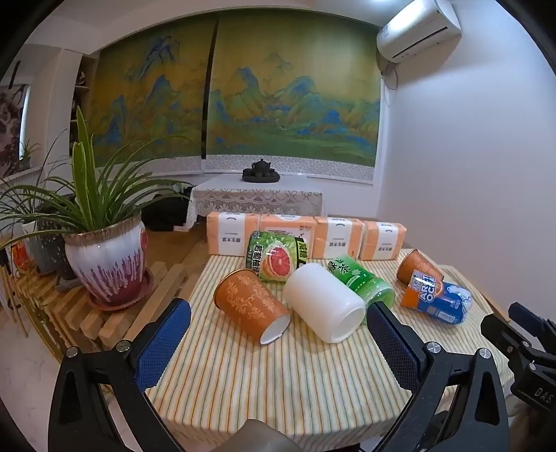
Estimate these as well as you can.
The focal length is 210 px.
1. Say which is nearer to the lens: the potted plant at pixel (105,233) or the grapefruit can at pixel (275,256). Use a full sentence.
When the potted plant at pixel (105,233) and the grapefruit can at pixel (275,256) are compared by distance to the camera, the closer is the potted plant.
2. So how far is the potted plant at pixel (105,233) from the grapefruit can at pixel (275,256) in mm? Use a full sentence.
The potted plant at pixel (105,233) and the grapefruit can at pixel (275,256) sit about 259 millimeters from each other.
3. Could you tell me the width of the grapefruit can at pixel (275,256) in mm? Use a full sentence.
A gripper closing on the grapefruit can at pixel (275,256) needs an opening of about 94 millimeters.
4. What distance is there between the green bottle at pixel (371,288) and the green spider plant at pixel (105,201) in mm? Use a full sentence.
The green spider plant at pixel (105,201) lies at a distance from the green bottle at pixel (371,288) of about 423 millimeters.
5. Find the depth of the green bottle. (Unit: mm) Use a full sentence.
The estimated depth of the green bottle from the camera is 270 millimeters.
